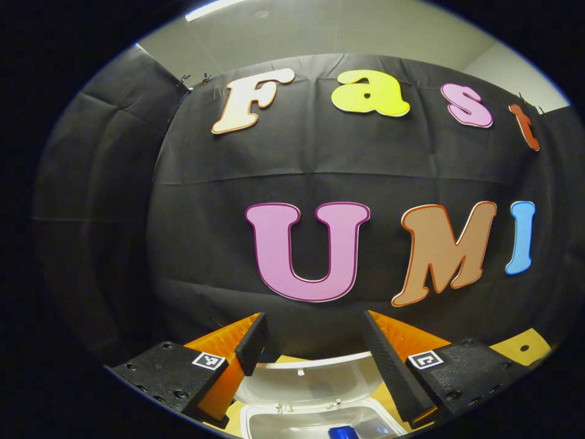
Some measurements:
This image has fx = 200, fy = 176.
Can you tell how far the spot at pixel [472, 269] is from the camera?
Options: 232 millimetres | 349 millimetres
349 millimetres
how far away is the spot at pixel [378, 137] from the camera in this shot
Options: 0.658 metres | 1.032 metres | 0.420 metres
0.420 metres
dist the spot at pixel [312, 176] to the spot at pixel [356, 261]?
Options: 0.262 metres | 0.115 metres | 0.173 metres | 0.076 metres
0.262 metres
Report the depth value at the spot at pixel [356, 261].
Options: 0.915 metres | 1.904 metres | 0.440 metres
0.440 metres
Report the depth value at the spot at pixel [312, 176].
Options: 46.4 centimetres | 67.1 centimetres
46.4 centimetres
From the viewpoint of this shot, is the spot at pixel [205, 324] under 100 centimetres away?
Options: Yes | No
Yes
